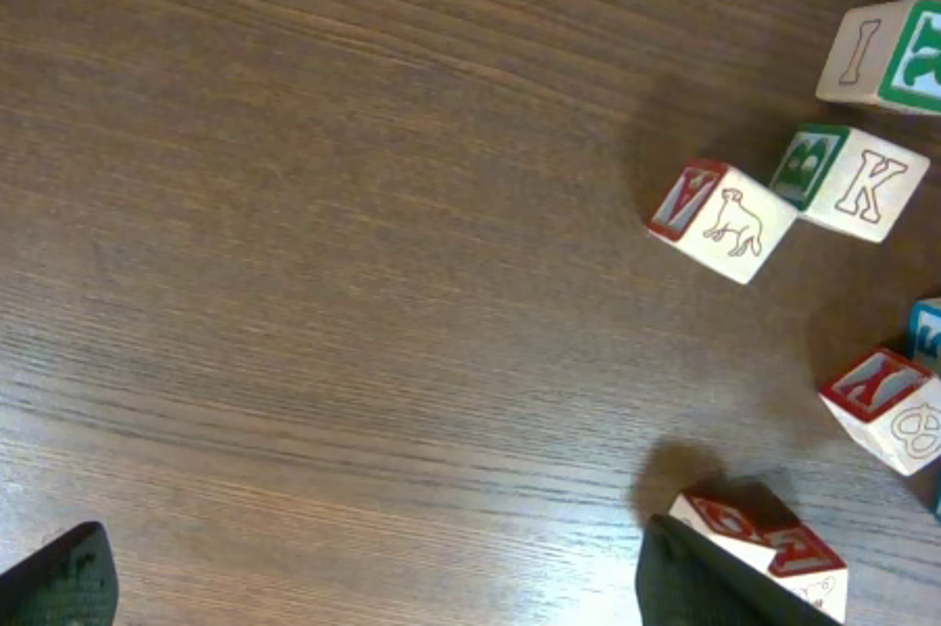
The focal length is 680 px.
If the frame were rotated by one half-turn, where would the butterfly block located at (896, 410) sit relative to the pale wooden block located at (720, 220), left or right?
left
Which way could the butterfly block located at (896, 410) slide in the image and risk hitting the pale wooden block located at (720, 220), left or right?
left
